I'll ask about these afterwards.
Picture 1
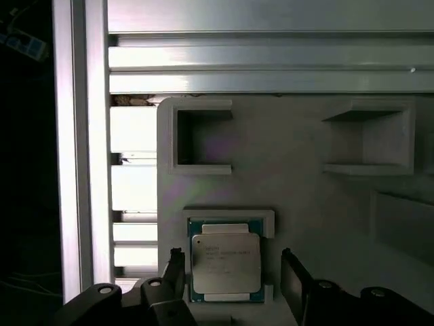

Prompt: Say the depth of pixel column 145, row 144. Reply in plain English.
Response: It's 183 millimeters away.

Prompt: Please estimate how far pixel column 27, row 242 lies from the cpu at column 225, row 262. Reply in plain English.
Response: roughly 1162 millimeters

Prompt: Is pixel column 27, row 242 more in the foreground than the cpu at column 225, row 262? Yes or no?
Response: no

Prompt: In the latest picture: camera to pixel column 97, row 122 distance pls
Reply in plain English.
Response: I'd estimate 183 millimeters.

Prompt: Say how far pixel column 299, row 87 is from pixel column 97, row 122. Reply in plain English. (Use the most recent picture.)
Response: They're about 139 millimeters apart.

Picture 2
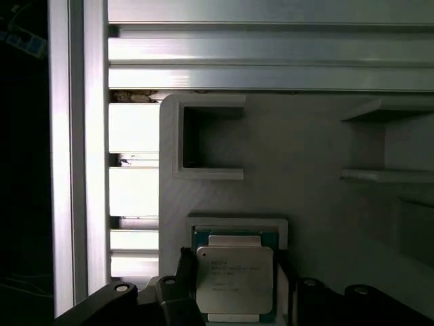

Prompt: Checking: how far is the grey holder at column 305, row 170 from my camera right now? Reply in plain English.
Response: Depth: 160 millimeters.

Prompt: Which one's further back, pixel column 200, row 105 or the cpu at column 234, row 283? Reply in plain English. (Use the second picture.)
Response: the cpu at column 234, row 283

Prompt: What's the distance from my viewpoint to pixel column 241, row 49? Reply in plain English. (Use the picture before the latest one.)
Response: Close to 178 millimeters.

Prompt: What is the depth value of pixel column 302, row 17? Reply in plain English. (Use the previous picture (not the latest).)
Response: Close to 176 millimeters.

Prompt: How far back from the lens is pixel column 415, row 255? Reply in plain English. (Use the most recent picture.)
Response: Approximately 146 millimeters.

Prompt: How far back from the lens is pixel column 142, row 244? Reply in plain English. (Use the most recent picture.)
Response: The depth is 172 millimeters.

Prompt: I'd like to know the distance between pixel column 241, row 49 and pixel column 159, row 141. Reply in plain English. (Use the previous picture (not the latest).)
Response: It's about 81 millimeters.

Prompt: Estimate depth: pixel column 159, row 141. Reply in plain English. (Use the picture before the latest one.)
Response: I'd estimate 178 millimeters.

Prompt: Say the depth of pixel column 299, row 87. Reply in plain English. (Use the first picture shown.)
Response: I'd say 179 millimeters.

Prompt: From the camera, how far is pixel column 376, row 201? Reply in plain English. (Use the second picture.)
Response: Approximately 160 millimeters.

